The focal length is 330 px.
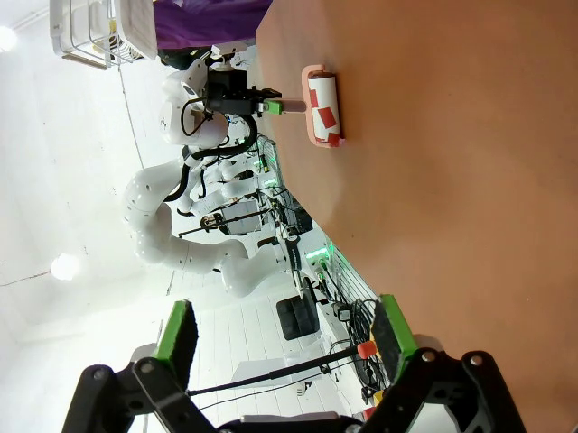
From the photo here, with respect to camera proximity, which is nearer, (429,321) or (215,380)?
(429,321)

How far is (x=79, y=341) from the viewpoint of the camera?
3322mm

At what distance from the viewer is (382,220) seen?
1.518 feet

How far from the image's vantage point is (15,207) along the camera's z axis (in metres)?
3.396

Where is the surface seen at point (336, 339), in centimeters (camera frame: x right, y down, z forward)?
(19.5, 48.8, 129.8)

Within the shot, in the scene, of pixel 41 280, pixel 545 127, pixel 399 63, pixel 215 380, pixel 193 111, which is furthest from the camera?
pixel 41 280

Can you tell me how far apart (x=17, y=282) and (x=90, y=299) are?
1384 millimetres

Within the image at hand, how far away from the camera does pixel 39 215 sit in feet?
11.711

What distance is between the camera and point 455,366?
4.07 inches

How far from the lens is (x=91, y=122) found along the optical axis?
3378mm

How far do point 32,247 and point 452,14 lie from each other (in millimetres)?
5208

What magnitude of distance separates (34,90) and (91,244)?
88.56 inches

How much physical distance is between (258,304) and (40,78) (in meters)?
3.971

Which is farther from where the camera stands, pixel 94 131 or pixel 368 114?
pixel 94 131

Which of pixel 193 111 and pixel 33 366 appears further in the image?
pixel 33 366

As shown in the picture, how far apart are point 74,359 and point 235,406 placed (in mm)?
2349

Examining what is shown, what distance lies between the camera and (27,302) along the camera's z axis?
3.845 m

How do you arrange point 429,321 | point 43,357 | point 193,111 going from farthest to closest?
point 43,357
point 193,111
point 429,321

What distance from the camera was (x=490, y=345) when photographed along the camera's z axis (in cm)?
25.7

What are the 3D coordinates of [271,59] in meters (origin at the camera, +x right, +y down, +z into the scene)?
(-0.057, -0.506, 0.928)

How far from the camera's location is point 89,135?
343.7cm

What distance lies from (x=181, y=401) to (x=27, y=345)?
5056 mm

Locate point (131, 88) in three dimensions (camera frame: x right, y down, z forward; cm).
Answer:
(-189.4, -160.7, 337.0)
